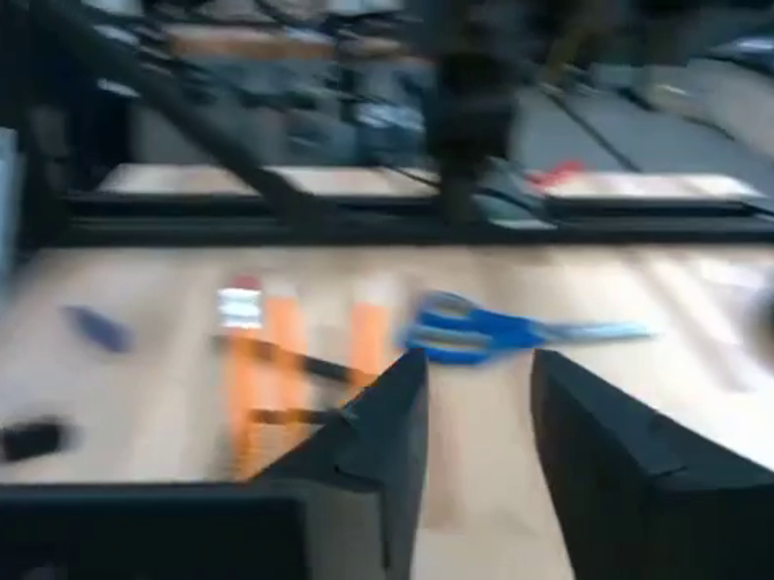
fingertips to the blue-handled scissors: 26.5 centimetres
